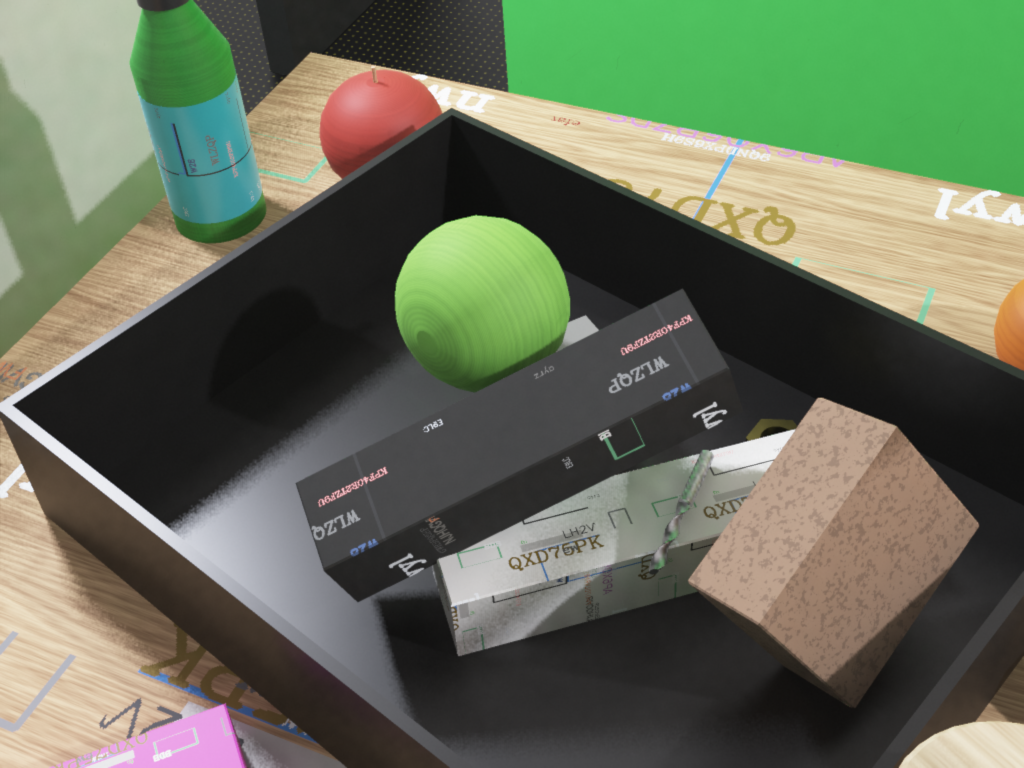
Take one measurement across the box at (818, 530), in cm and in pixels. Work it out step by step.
True size ~ 8.6 cm
Edge pixels: (756, 486), (924, 605)
Apparent size = sqrt((924 - 756)**2 + (605 - 486)**2) = 206 px
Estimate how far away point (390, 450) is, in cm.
58.4
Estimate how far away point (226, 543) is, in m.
0.652
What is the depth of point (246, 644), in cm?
56.5
